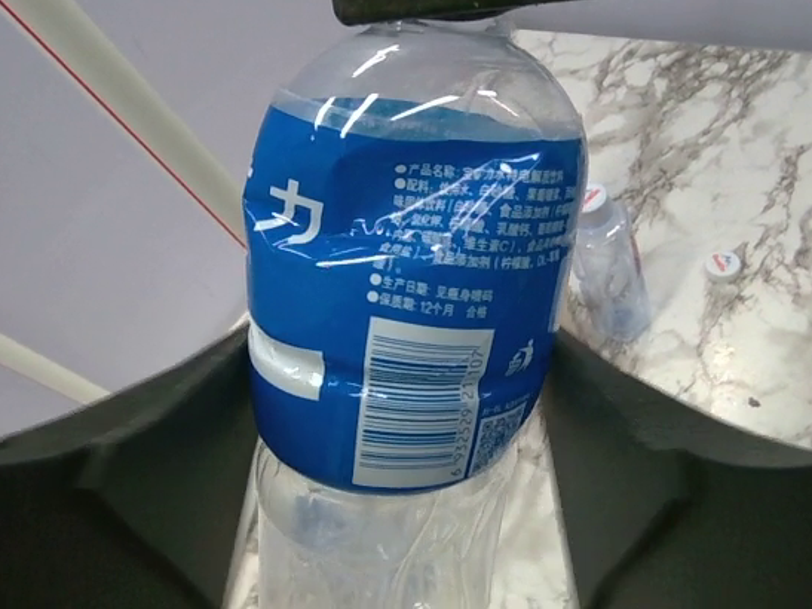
After swapping the positions of the small bluish bottle at column 607, row 268 and the blue label at column 406, row 266 in an editor, which side of the small bluish bottle at column 607, row 268 is the blue label at column 406, row 266 on, left or right?
=> Right
If someone said the camera shows the small bluish bottle at column 607, row 268 on the gripper's right, would you agree or disagree?
=> Agree
